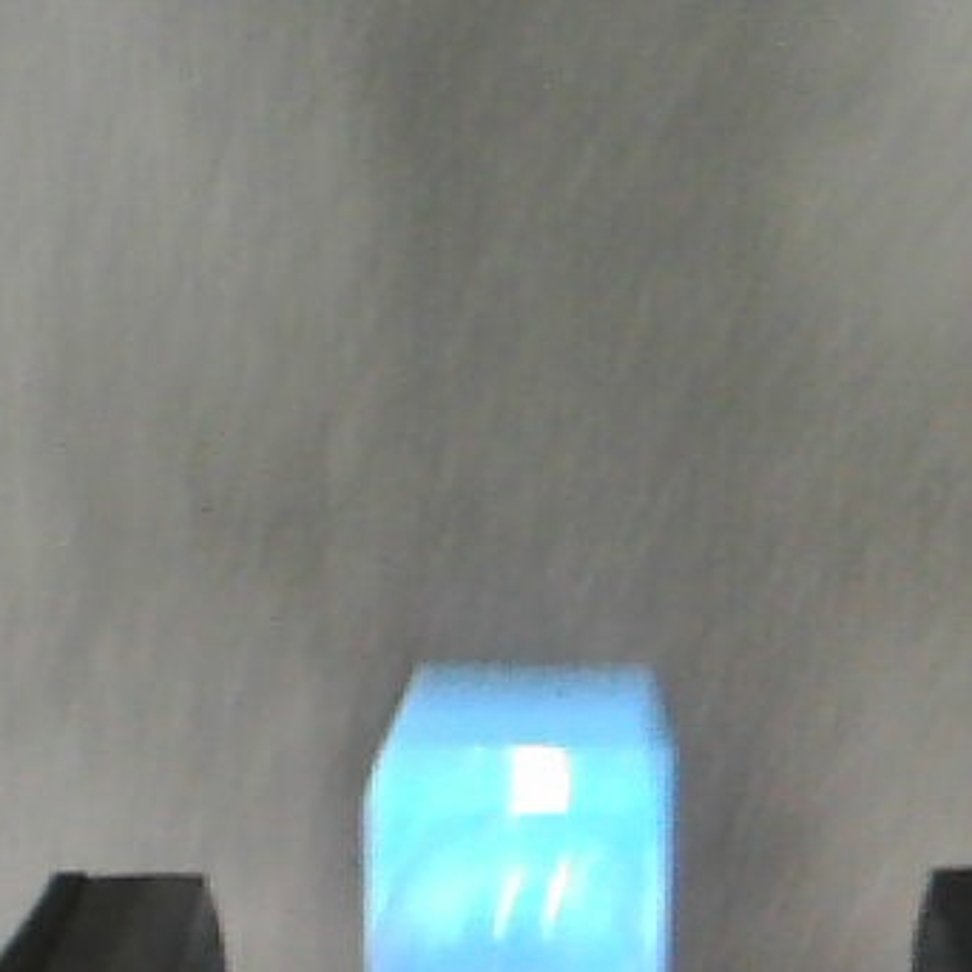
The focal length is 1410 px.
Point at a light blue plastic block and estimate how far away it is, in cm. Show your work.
Position in the image: (518, 808)
Endpoints: (365, 905), (669, 905)
Span in pixels = 669 − 365 = 304 px
Actual span ≈ 3.2 cm
Depth = focal length × actual span ÷ span in pixels = 1410 × 3.2 ÷ 304 = 14.8 cm
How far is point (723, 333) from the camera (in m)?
0.18
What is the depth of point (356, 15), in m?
0.17
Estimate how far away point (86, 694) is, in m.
0.18
